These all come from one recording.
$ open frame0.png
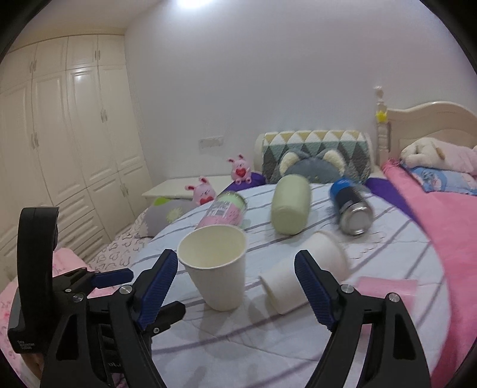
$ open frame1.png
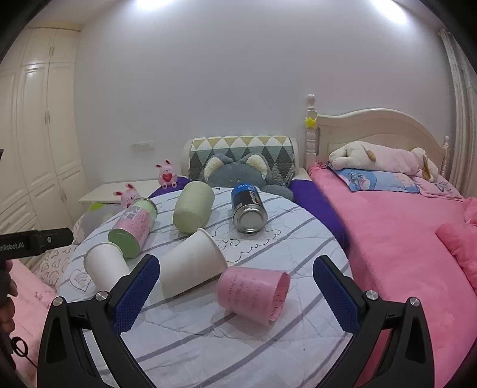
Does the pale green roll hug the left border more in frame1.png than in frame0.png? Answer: yes
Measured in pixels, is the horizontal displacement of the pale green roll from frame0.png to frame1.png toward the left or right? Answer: left
